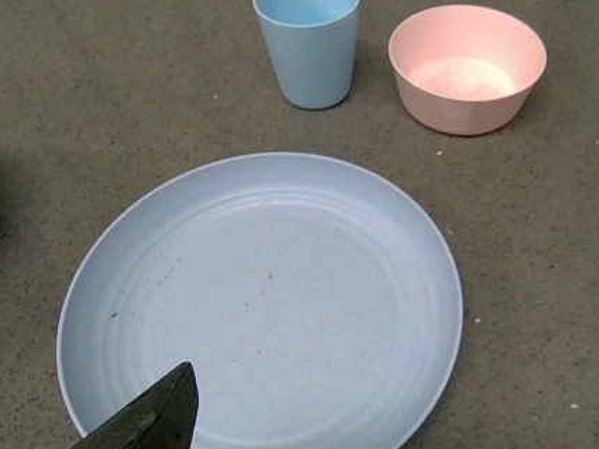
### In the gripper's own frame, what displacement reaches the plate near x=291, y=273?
Left 57 mm, down 119 mm, forward 223 mm.

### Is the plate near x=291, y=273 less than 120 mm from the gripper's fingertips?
No.

